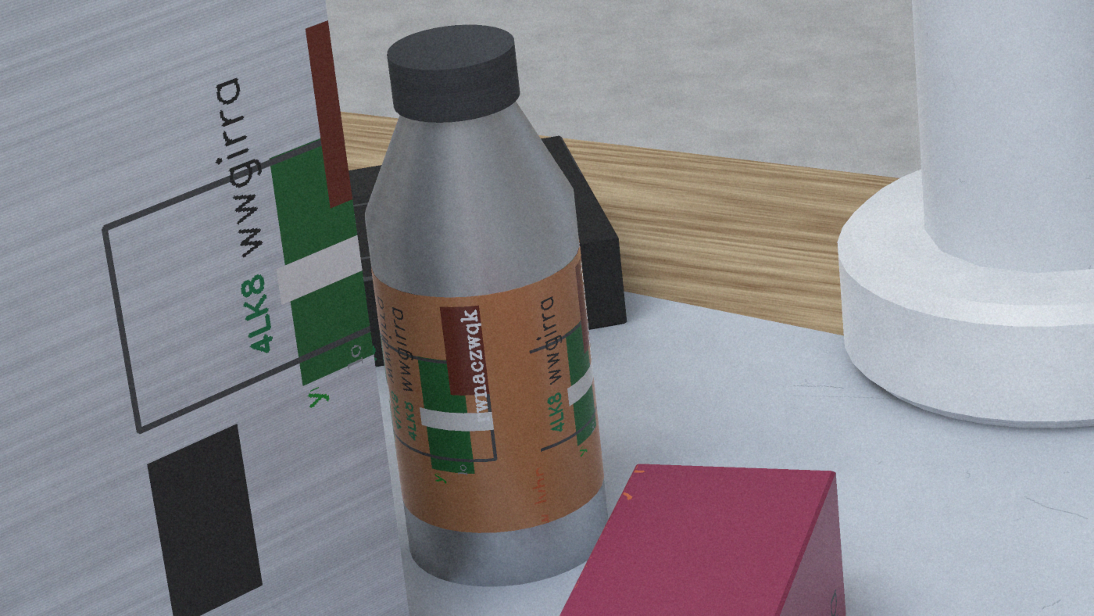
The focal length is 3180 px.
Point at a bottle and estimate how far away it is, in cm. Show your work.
Location: (483, 321)
Opposite edges: (449, 25), (512, 585)
Span in the image = sqrt((512 - 449)**2 + (585 - 25)**2) = 564 px
Real span ~ 13.7 cm
Depth = focal length * real span / span in the image = 3180 * 13.7 / 564 = 77.2 cm
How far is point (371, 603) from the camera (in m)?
0.727
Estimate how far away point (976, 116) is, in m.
0.813
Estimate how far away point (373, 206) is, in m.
0.751
